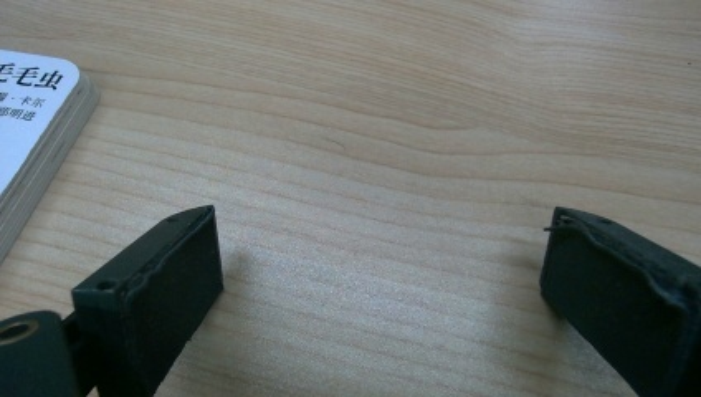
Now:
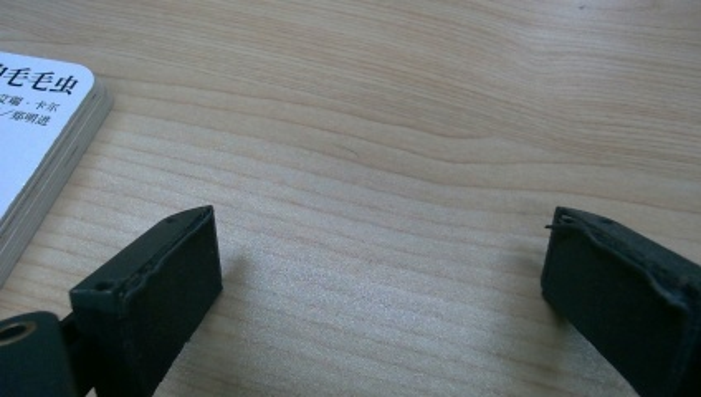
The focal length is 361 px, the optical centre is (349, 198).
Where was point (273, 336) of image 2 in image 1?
[260, 327]
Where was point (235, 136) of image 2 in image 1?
[222, 130]
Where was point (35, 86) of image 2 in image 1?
[20, 82]
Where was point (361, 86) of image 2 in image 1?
[348, 79]
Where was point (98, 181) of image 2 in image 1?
[85, 176]
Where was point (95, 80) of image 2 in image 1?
[80, 75]
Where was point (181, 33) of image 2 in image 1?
[167, 27]
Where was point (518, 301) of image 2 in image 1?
[501, 290]
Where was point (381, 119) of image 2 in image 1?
[367, 112]
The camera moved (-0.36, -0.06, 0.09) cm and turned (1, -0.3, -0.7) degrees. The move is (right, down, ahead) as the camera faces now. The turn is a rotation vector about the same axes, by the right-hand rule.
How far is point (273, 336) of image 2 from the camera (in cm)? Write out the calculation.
Same point in image 1: (260, 327)
Lens distortion: small
Without the rotation = (260, 327) rotated by (-1, 0.3, 0.7) degrees = (260, 333)
Disparity in x = 260 - 273 = -13 px
Pixels from centre = 260 - 349 = -89 px
Depth = (focal length * move right - pixels from centre * move ahead) / disparity = (361 * (-0.36) - (-89) * 0.09) / (-13) = (-129.96 - (-8.01)) / (-13) = -121.95 / (-13) = 9.4 cm
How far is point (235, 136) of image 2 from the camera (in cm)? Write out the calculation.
Same point in image 1: (222, 130)
Lens distortion: small
Without the rotation = (222, 130) rotated by (-1, 0.3, 0.7) degrees = (225, 135)
Disparity in x = 225 - 235 = -10 px
Pixels from centre = 225 - 349 = -124 px
Depth = (focal length * move right - pixels from centre * move ahead) / disparity = (361 * (-0.36) - (-124) * 0.09) / (-10) = (-129.96 - (-11.16)) / (-10) = -118.8 / (-10) = 11.9 cm
